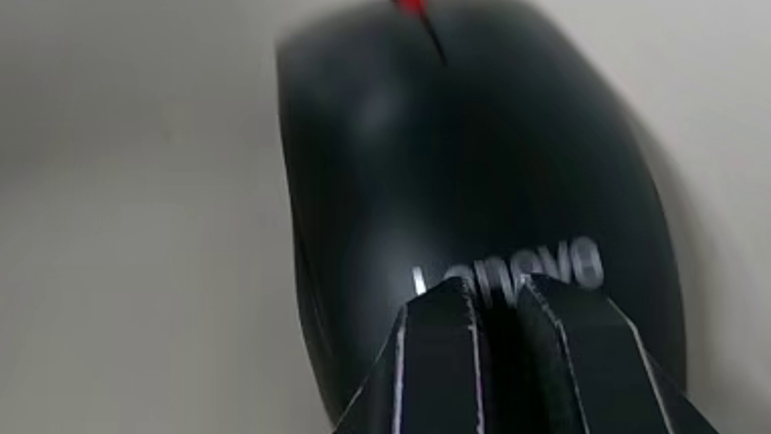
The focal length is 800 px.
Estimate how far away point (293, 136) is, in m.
0.14
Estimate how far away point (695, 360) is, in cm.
11.5
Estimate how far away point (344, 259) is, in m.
0.12
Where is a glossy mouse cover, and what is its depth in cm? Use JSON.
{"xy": [404, 107], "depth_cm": 13.3}
